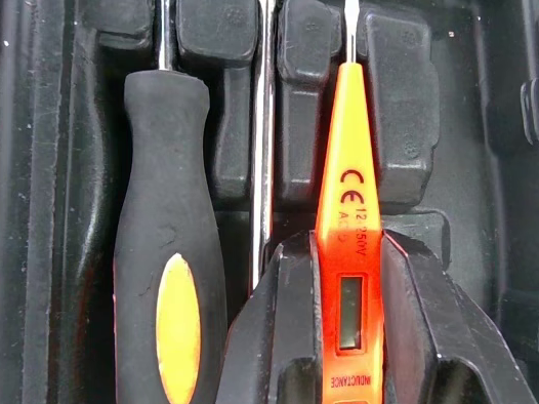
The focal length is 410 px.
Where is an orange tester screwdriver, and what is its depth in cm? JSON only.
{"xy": [347, 231], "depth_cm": 9.4}
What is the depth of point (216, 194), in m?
0.093
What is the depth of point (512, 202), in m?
0.126
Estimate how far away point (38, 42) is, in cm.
7.6
